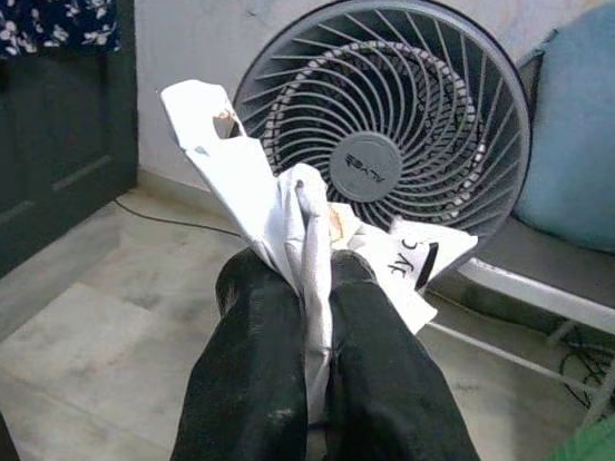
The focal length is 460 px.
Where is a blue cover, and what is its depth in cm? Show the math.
Position in the image: (569, 199)
Endpoints: (567, 26), (567, 239)
Apparent size = 239 − 26 = 213 px
True size ≈ 40.4 cm
Distance from the camera = focal length × true size / apparent size = 460 × 40.4 / 213 = 87.2 cm
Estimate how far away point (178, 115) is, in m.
0.091
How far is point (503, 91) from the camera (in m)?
0.343
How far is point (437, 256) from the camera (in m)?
0.106
